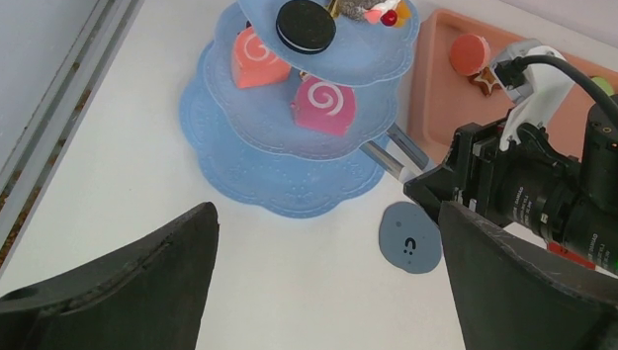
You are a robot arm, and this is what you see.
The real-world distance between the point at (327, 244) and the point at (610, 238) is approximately 0.30 m.
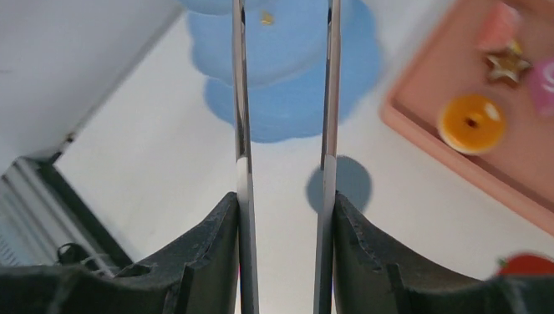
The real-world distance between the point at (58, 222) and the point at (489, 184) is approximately 0.61 m.
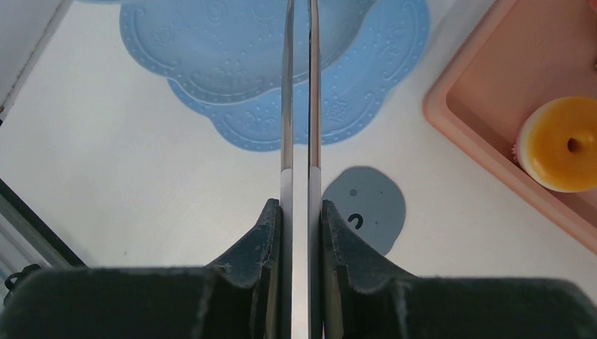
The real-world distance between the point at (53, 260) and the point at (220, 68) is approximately 0.36 m.
